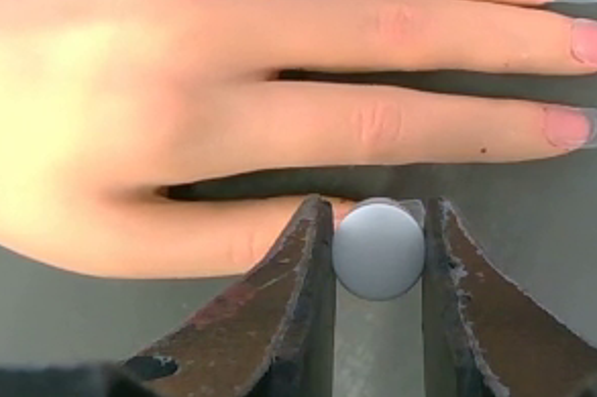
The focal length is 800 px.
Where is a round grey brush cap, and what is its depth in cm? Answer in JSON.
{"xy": [380, 237], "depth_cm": 12.7}
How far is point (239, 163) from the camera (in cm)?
17.0
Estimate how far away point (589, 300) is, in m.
0.175
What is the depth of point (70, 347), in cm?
19.5
